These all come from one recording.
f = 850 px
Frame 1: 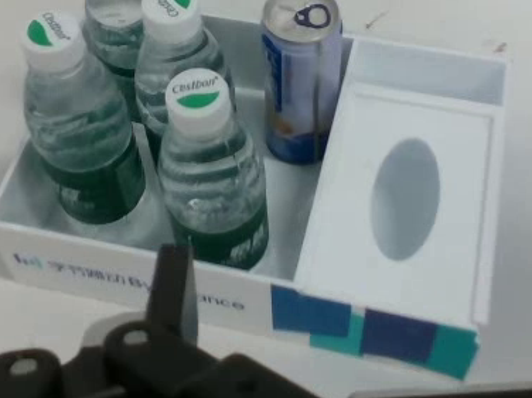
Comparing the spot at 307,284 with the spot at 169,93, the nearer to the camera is the spot at 169,93.
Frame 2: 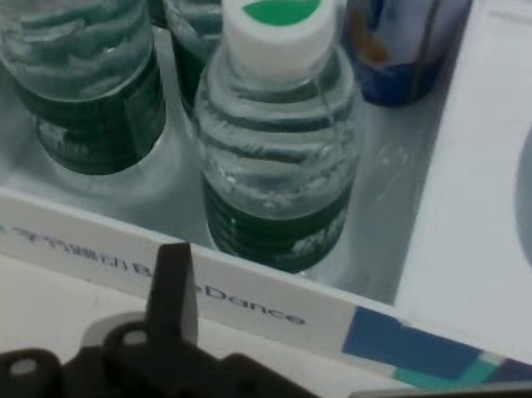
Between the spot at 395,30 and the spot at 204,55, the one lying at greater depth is the spot at 395,30.
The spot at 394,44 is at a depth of 0.385 meters.
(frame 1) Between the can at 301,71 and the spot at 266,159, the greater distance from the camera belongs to the spot at 266,159.
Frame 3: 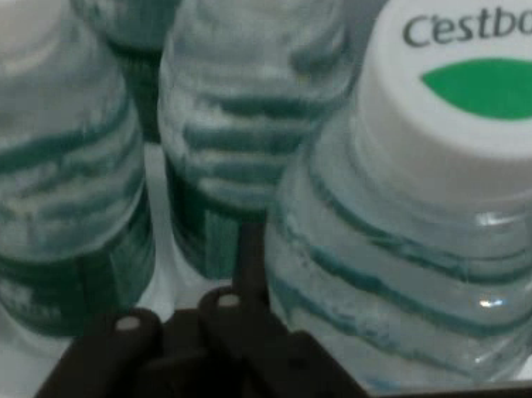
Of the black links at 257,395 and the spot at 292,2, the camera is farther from the spot at 292,2.
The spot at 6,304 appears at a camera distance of 0.285 meters.
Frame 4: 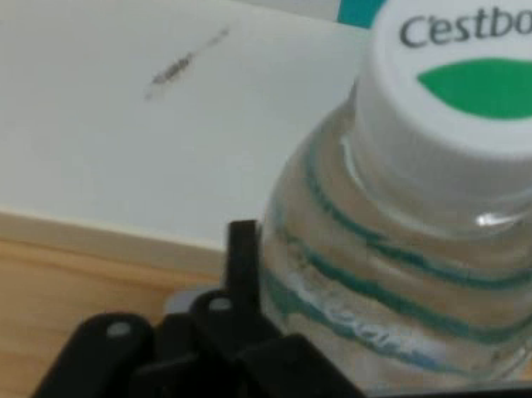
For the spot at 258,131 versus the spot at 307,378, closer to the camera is the spot at 307,378.
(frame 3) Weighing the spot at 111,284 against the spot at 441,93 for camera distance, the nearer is the spot at 441,93.
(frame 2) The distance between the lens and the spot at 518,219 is 0.330 meters.
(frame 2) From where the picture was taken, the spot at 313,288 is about 0.312 meters away.
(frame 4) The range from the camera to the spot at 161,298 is 0.295 meters.
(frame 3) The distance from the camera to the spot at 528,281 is 0.147 meters.
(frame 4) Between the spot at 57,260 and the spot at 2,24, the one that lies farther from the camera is the spot at 2,24.
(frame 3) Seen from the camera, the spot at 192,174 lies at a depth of 0.253 meters.
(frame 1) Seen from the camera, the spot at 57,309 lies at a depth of 0.565 meters.
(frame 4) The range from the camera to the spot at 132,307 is 0.292 meters.
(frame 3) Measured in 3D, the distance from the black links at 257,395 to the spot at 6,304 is 0.188 meters.
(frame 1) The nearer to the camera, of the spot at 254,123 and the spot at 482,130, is the spot at 482,130.
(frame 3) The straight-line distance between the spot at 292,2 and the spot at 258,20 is 0.010 meters.
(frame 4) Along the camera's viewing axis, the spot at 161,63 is 0.342 meters out.
